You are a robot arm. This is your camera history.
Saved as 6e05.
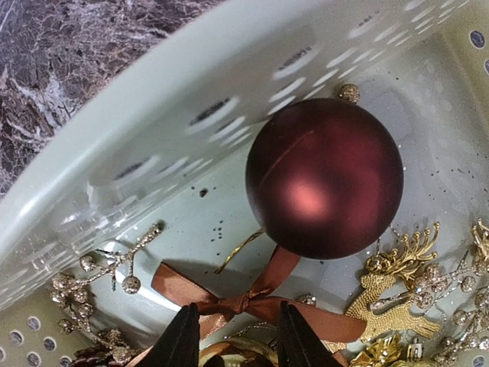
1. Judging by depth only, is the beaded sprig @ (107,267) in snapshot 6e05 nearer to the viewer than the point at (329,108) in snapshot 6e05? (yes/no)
no
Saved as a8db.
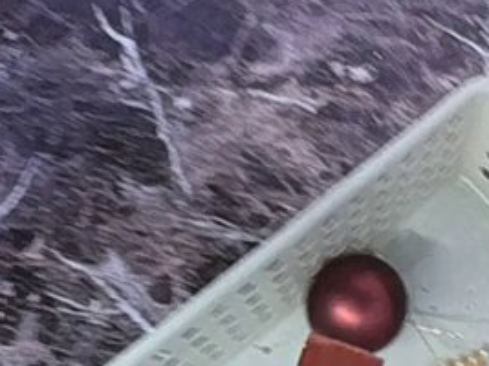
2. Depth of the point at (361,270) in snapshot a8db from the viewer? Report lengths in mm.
275 millimeters
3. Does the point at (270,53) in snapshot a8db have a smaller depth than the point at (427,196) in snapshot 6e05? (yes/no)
no
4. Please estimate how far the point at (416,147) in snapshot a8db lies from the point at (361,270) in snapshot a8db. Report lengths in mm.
59 millimeters
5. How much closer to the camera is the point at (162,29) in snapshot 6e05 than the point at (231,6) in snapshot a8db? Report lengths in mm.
306 millimeters
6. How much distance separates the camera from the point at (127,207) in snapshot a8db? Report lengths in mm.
359 millimeters
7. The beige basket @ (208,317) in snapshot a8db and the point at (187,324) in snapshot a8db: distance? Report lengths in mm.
11 millimeters
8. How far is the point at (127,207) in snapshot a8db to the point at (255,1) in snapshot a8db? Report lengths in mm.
162 millimeters
